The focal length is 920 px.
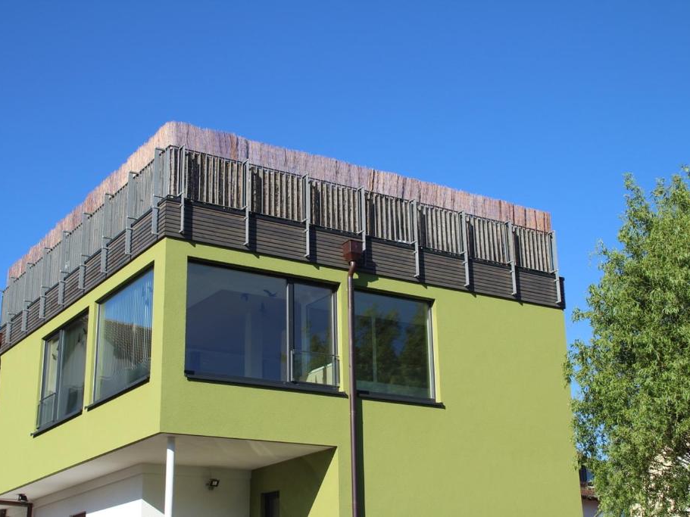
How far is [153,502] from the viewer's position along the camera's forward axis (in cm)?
1586

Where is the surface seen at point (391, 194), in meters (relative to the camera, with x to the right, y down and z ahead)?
(0.89, -1.22, 17.56)

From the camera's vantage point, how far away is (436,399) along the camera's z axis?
16.4 m

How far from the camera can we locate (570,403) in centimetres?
1723

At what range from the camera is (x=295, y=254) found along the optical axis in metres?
15.5

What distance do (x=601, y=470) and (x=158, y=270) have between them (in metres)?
8.41

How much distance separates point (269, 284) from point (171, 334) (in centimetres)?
202

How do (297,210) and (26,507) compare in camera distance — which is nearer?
(297,210)

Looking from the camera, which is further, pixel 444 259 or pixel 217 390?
pixel 444 259

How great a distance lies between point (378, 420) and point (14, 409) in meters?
8.59

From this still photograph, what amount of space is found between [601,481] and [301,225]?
22.7 ft

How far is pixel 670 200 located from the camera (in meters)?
17.2

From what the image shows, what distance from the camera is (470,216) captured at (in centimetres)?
1810

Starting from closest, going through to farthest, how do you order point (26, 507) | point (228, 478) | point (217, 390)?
point (217, 390), point (228, 478), point (26, 507)

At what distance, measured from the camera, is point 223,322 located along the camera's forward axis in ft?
47.9

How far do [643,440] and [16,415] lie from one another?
12522 mm

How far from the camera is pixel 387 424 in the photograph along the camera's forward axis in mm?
15601

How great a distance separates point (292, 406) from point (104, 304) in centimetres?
410

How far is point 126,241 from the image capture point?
1545 cm

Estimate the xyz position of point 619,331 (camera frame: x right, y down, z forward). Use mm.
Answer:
(4813, 1290, 16265)

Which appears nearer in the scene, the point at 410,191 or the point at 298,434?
the point at 298,434

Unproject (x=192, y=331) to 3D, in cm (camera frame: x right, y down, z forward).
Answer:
(-237, 114, 1430)

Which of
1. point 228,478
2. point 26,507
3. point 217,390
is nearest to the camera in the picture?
point 217,390
